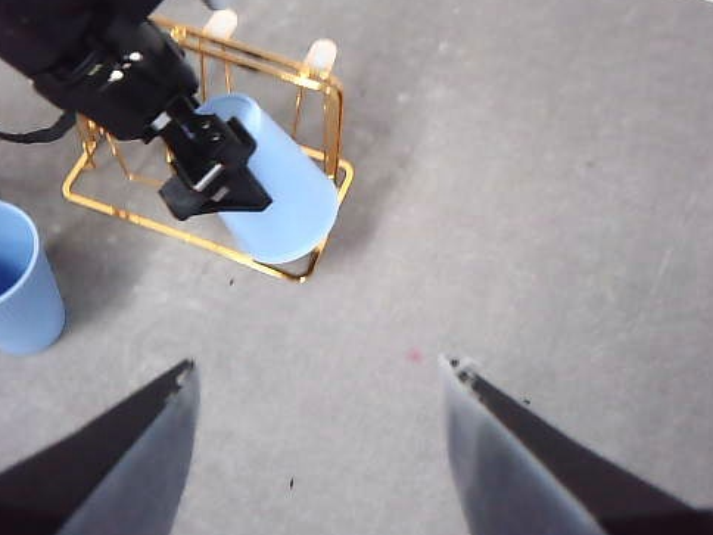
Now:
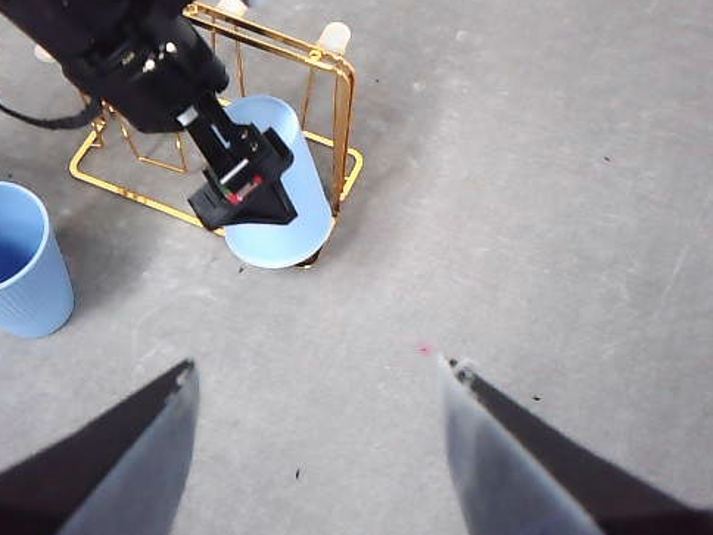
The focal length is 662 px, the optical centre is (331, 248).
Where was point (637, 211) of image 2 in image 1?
[620, 215]
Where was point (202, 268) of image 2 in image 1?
[192, 282]
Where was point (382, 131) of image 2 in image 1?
[369, 143]
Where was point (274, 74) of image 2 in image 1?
[263, 90]
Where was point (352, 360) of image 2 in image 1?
[344, 369]
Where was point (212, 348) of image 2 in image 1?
[204, 360]
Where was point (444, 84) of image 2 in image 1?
[429, 95]
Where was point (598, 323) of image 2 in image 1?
[586, 326]
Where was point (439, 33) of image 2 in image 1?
[422, 45]
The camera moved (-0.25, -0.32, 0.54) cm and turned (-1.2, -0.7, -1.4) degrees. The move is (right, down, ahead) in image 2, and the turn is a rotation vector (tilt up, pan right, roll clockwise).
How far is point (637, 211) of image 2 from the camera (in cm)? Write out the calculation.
In image 1: (620, 215)
Lens distortion: small
With the camera's turn undone = (620, 215) rotated by (1.2, 0.7, 1.4) degrees = (631, 208)
Shift in x = 631 - 637 = -6 px, too small to triangulate
Depth: about 57.6 cm
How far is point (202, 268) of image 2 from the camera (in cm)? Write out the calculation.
In image 1: (192, 282)
Lens distortion: small
With the camera's turn undone = (192, 282) rotated by (1.2, 0.7, 1.4) degrees = (200, 265)
Shift in y = 265 - 268 = -3 px, too small to triangulate
Depth: about 53.0 cm
